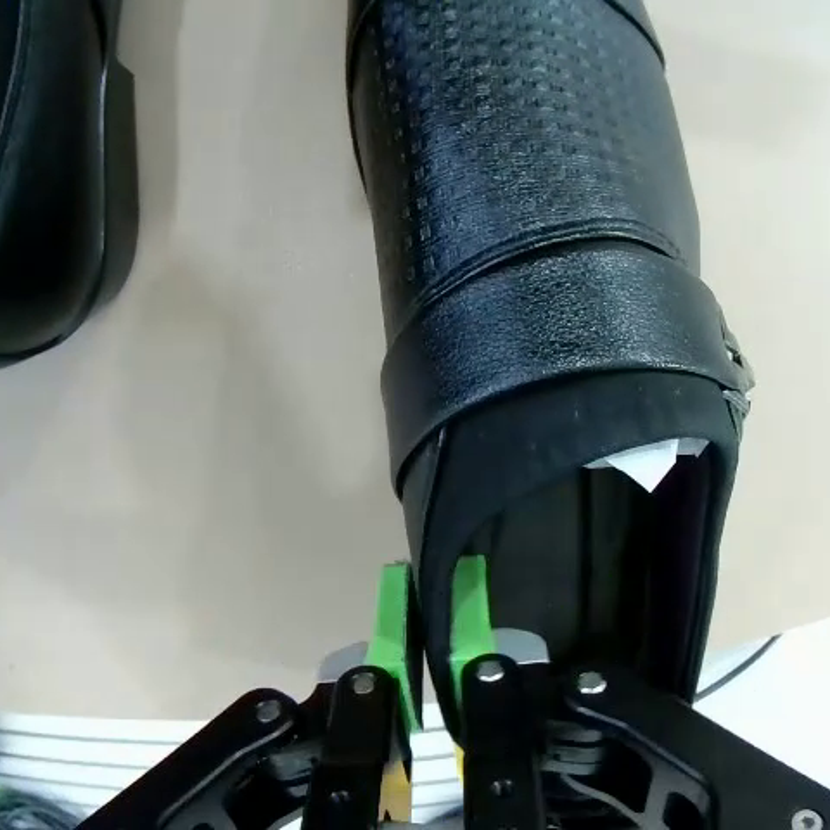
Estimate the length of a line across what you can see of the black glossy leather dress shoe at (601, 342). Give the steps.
Actual size ≈ 6.5 cm
Edges: (384, 369), (725, 328)
Size in the image = √((725 - 384)² + (369 - 328)²) = 343 px
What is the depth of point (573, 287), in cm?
9.9
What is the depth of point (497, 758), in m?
0.080
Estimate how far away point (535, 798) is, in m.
0.071
